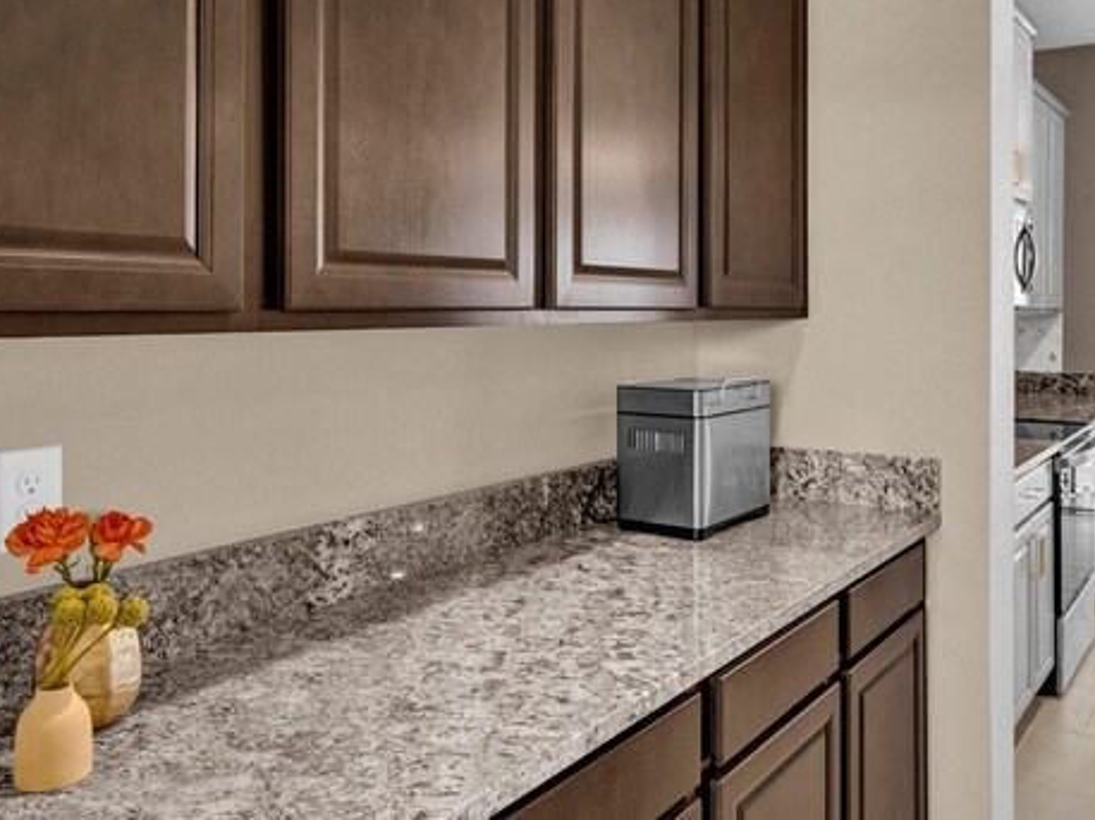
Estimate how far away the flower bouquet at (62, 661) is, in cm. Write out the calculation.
Edges: (67, 508), (67, 789)
Physical size ≈ 29.1 cm
Apparent size = 789 − 508 = 281 px
Focal length ≈ 980 px
Depth = focal length × physical size ÷ apparent size = 980 × 29.1 ÷ 281 = 101.5 cm
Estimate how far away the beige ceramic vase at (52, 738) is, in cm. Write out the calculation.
Edges: (52, 689), (52, 791)
Physical size ≈ 10.0 cm
Apparent size = 791 − 689 = 102 px
Depth = focal length × physical size ÷ apparent size = 980 × 10.0 ÷ 102 = 96.1 cm
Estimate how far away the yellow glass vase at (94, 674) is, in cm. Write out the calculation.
Edges: (33, 676), (142, 676)
Physical size ≈ 11.9 cm
Apparent size = 142 − 33 = 109 px
Depth = focal length × physical size ÷ apparent size = 980 × 11.9 ÷ 109 = 107.0 cm
